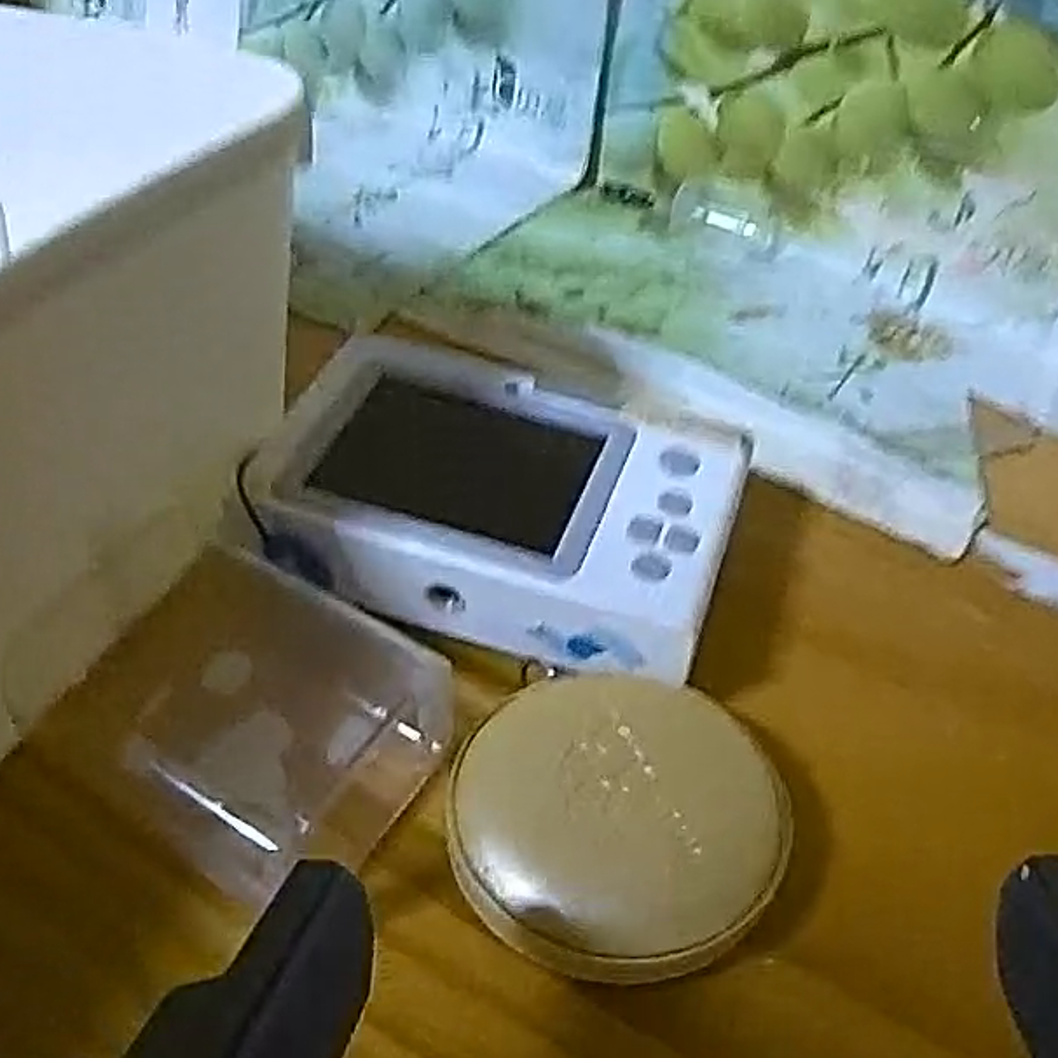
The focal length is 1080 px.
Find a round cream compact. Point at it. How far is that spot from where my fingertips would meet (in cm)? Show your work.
Where the fingertips would meet: at (697, 884), depth ≈ 12.9 cm
Round cream compact: at (618, 819), depth ≈ 16.4 cm
Ahead = object depth - fingertip depth = 16.4 - 12.9 = 3.5 cm
Right of the fingertips ≈ -1.2 cm
Down from the fingertips ≈ -0.1 cm
Distance = √(ahead² + right² + down²) = √(3.5² + (-1.2)² + (-0.1)²) = 3.7 cm
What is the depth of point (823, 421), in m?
0.263
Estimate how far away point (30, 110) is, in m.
0.201
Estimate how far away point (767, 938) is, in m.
0.174
